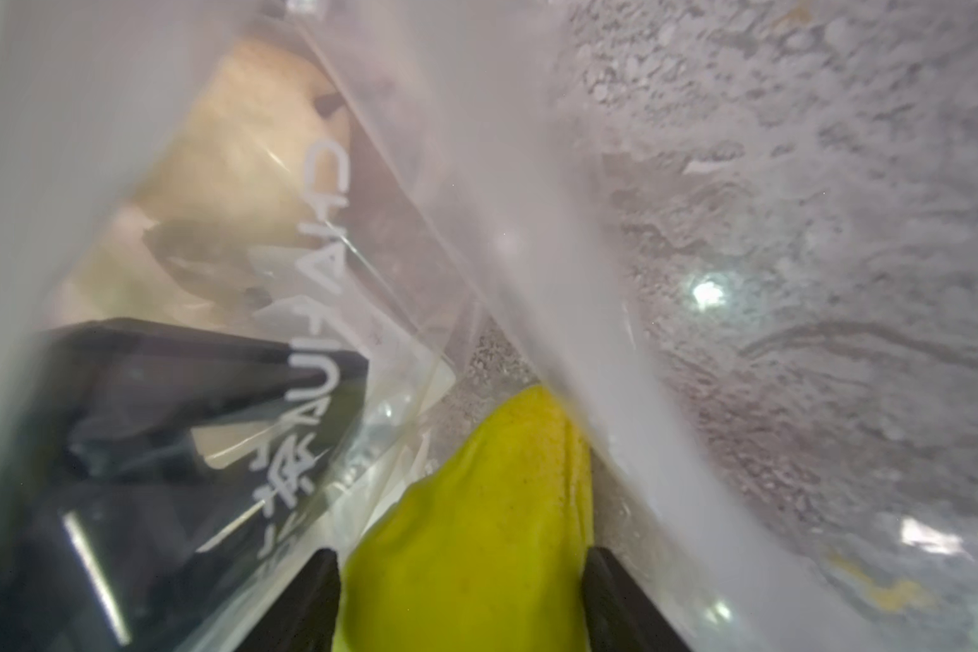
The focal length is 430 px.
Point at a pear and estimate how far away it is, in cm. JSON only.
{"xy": [474, 551], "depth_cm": 9.1}
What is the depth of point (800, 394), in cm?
8.9
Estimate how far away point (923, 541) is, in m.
0.082
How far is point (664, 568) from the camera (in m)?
0.114
